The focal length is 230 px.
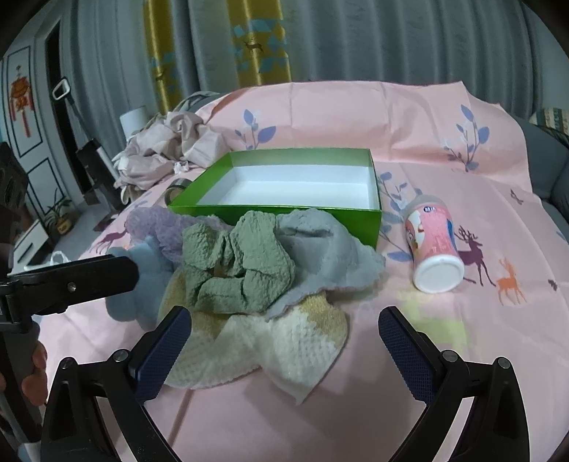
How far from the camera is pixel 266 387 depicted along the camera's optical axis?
0.484 feet

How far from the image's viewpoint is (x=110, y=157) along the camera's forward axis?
1175 mm

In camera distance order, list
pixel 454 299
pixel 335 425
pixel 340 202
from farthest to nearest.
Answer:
pixel 340 202, pixel 454 299, pixel 335 425

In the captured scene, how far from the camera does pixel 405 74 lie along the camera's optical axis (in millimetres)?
700

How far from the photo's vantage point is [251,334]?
168mm

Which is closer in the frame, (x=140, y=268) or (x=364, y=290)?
(x=140, y=268)

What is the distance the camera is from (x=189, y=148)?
545 millimetres

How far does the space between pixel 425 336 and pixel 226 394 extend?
155 mm

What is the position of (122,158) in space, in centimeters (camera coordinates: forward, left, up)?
(47.3, 43.2, 20.2)

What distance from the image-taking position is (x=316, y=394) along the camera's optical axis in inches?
5.45

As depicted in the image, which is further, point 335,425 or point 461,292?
point 461,292

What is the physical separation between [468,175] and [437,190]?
0.567 feet

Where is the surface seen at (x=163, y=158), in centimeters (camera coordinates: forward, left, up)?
(51.1, 31.4, 19.4)

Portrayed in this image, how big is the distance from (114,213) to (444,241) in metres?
1.73

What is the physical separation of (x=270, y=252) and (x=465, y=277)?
22.4cm

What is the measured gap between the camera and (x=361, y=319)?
0.615 feet

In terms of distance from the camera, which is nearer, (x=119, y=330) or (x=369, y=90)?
(x=119, y=330)

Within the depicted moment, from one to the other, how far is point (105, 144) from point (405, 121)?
66.73 inches

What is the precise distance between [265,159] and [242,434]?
16.06 inches

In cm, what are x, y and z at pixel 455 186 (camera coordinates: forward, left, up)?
(35.7, -34.6, 9.6)

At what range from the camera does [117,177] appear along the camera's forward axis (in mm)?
1029

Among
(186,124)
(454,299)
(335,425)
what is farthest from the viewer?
(186,124)

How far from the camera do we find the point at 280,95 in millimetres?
519
